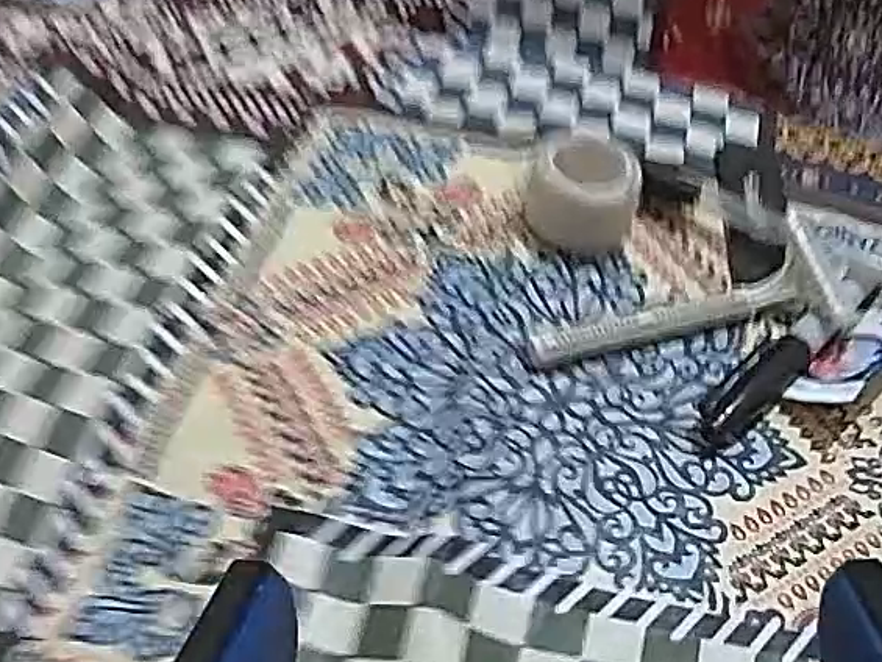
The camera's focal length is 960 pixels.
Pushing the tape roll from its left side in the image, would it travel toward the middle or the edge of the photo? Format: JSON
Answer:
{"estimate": "the edge"}
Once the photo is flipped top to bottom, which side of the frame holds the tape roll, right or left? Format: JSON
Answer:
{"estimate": "right"}
